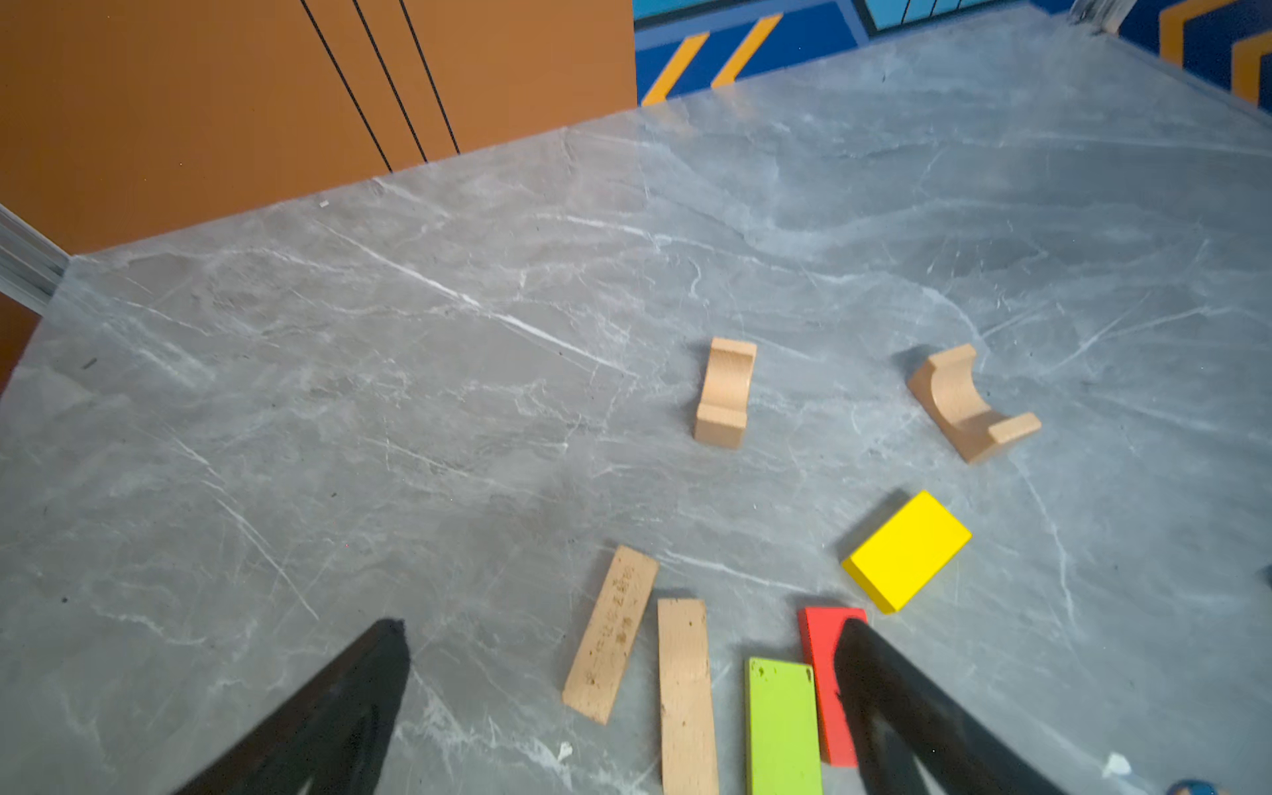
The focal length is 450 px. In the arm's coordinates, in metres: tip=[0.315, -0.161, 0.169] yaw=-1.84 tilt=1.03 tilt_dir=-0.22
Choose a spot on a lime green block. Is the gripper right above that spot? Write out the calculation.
Lime green block: at (784, 752)
Spot straight below the gripper: (640, 672)
Error right in the image ≈ 0.064 m
Error up in the image ≈ -0.030 m
Image right, in the arm's axes = (cos(yaw), sin(yaw)) = (cos(-1.84), sin(-1.84)) = (-0.266, -0.964)
Image up, in the arm's axes = (-sin(yaw), cos(yaw)) = (0.964, -0.266)
Move = error right × image right + error up × image up = 0.064 × (-0.266, -0.964) + (-0.030) × (0.964, -0.266) = (-0.046, -0.054) m
Target = tip + move = (0.315, -0.161) + (-0.046, -0.054) = (0.269, -0.215) m
Distance to move = √((-0.046)² + (-0.054)²) = 0.071 m
Lined up (within 0.02 m)? 0.071 ≥ 0.02, so no
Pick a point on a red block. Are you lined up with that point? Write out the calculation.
Red block: at (819, 619)
Spot straight below the gripper: (640, 672)
Error right in the image ≈ 0.091 m
Error up in the image ≈ 0.020 m
Image right, in the arm's axes = (cos(yaw), sin(yaw)) = (cos(-1.84), sin(-1.84)) = (-0.266, -0.964)
Image up, in the arm's axes = (-sin(yaw), cos(yaw)) = (0.964, -0.266)
Move = error right × image right + error up × image up = 0.091 × (-0.266, -0.964) + 0.020 × (0.964, -0.266) = (-0.005, -0.093) m
Target = tip + move = (0.315, -0.161) + (-0.005, -0.093) = (0.310, -0.254) m
Distance to move = √((-0.005)² + (-0.093)²) = 0.093 m
Lined up (within 0.02 m)? 0.093 ≥ 0.02, so no
